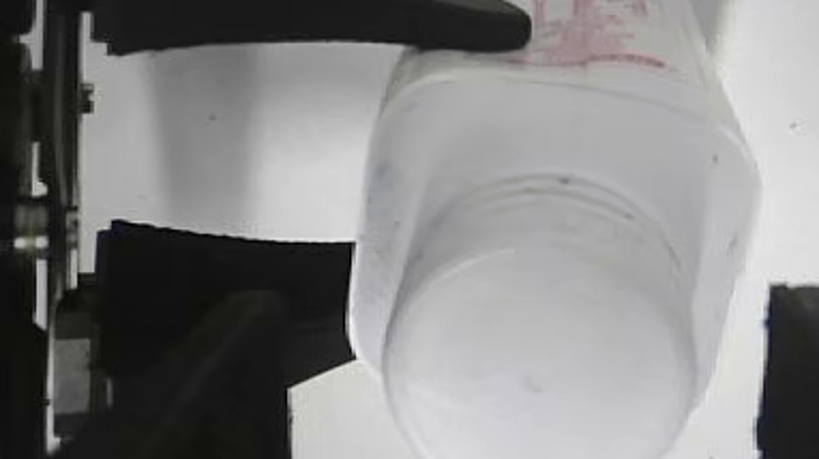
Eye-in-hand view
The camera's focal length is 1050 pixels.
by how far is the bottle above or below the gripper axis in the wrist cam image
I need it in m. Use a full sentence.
The up/down offset of the bottle from the tool axis, in the gripper's frame, is 0.010 m up.
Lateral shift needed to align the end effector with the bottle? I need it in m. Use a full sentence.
Seen from the wrist camera, the bottle is offset from the fingertips by 0.005 m right.
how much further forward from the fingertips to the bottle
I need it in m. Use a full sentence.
To be level with the bottle, the gripper must still advance 0.027 m.
